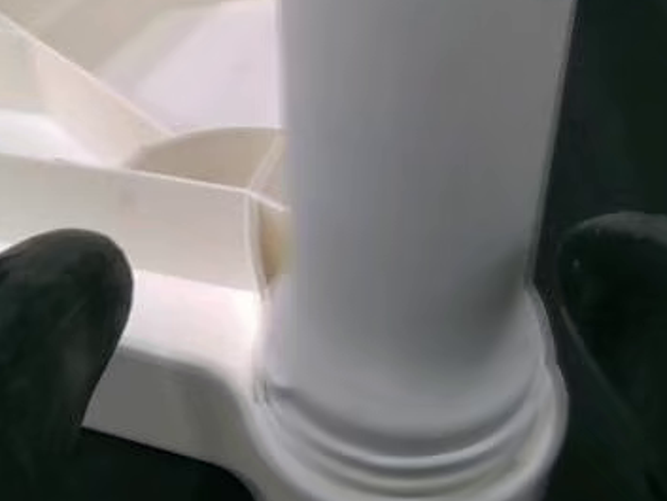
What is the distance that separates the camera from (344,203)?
0.093 m

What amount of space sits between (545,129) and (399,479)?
5.3 cm

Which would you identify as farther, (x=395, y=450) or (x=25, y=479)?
(x=395, y=450)

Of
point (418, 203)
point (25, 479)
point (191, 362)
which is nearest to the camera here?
point (25, 479)

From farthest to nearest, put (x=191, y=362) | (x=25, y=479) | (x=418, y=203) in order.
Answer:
(x=191, y=362) > (x=418, y=203) > (x=25, y=479)

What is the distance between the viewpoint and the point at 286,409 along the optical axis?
0.117m

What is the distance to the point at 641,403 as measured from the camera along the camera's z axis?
87 millimetres

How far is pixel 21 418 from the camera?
0.066 m

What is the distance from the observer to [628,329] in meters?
0.088

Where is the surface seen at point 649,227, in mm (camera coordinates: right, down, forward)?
(36, -3, 90)

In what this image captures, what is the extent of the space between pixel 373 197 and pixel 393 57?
18 mm

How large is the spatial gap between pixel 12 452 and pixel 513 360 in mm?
70

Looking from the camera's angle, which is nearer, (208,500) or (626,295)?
(626,295)

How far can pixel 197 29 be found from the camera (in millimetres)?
310

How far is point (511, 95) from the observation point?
86 millimetres

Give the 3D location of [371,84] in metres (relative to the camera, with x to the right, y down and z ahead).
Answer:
(0.004, -0.018, 0.082)

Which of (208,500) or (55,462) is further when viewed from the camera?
(208,500)

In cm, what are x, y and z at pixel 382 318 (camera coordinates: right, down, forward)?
(0.6, 0.9, 10.2)

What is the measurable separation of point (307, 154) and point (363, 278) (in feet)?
0.058

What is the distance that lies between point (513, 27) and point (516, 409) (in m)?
0.057

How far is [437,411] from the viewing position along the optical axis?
0.108m

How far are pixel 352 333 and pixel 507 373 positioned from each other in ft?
0.075

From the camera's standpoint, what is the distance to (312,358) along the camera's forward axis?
0.111 meters
